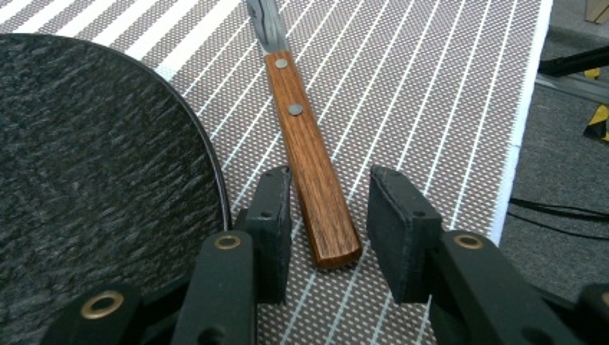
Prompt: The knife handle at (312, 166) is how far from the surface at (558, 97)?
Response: 44.5 in

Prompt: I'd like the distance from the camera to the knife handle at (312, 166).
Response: 3.8 in

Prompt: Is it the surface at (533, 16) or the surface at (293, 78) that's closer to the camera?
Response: the surface at (293, 78)

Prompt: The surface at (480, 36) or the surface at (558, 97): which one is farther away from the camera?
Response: the surface at (558, 97)

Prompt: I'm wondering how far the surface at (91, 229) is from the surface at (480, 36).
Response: 7.5 in

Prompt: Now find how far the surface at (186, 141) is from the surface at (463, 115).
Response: 4.5 in

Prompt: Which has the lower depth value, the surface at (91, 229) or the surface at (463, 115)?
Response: the surface at (91, 229)

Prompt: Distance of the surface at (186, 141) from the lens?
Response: 4.2 in

